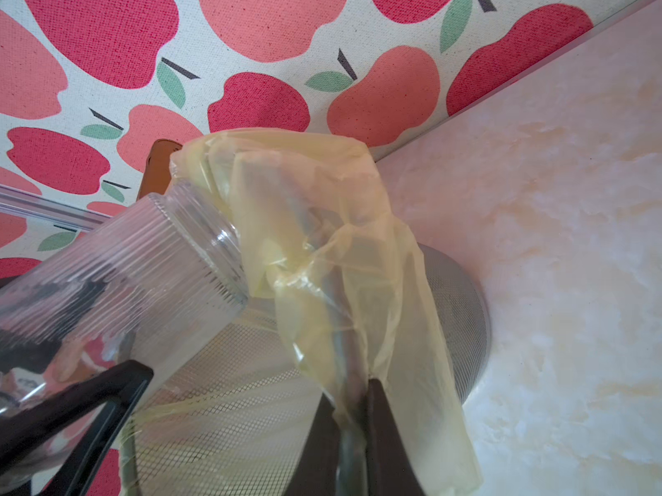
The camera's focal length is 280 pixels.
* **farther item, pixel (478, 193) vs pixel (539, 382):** pixel (478, 193)
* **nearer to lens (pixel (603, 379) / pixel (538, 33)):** pixel (603, 379)
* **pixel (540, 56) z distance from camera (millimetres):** 357
